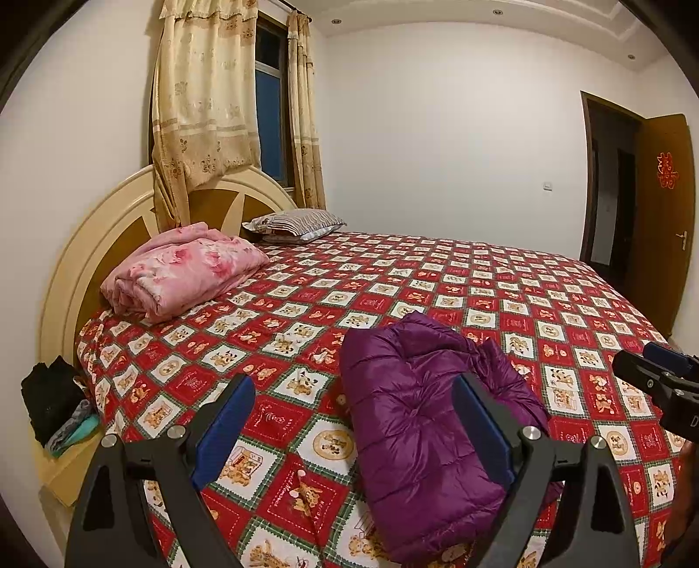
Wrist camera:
Do you see a striped pillow anywhere? Answer: Yes
Point to a bed, then give the depth in centimetres. Answer: column 437, row 280, 86.1 cm
Where in the image can you see the folded pink floral quilt? Answer: column 184, row 271
